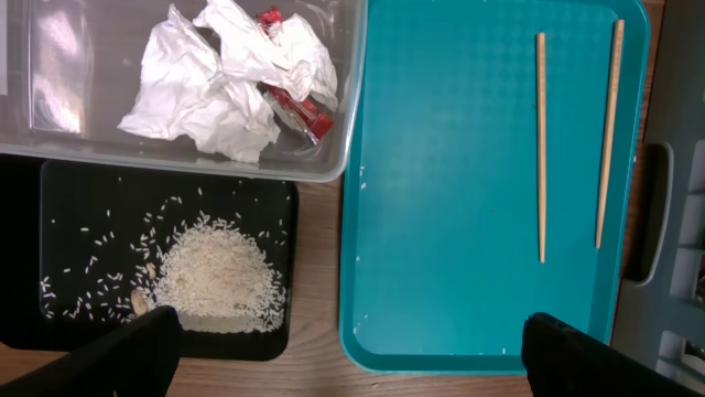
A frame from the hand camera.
### Could you check if the spot at 683,244 is closer to the camera than 20 cm?
No

### Please report the distance between the lens and the shallow black rectangular tray located at 66,221.
Approximately 35.7 cm

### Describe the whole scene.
A teal tray holding two thin wooden sticks that look like chopsticks sits on a wood-grain surface, next to a black tray with a pile of white rice-like grains. Above the black tray is a clear plastic container with crumpled white paper or tissue and red wrappers or packets. Dark gripper fingers show at the bottom edge, and part of a grey plastic object is visible on the right.

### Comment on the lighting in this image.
The scene is lit well enough to see the objects clearly, with a bright reflection on the clear plastic container.

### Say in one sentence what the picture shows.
The picture shows a robot or hand-held gripper's view of a teal tray with two wooden sticks, a black tray of rice-like grains, and a clear container of crumpled white paper or tissue and red wrappers.

